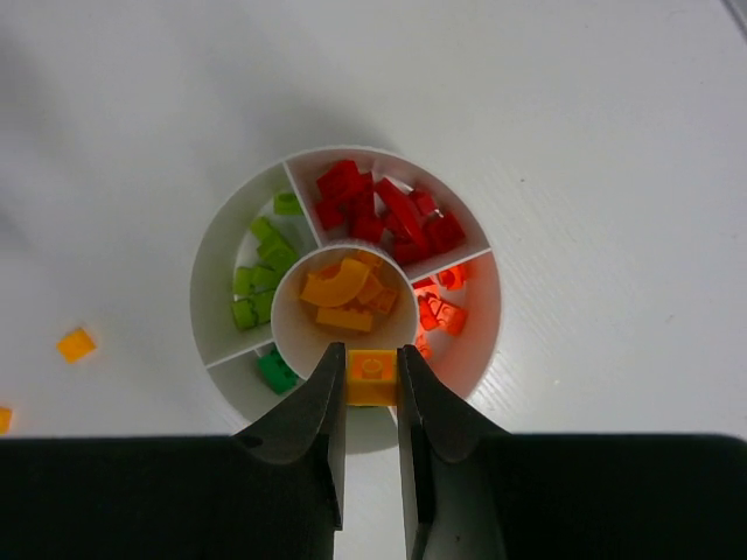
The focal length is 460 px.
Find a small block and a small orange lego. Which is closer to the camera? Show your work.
Small block: at (76, 344), depth ≈ 29.6 cm
Small orange lego: at (371, 368), depth ≈ 12.8 cm
Depths: 12.8 < 29.6
Closer: small orange lego
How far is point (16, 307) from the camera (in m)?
0.297
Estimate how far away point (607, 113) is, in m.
0.297
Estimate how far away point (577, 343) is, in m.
0.319
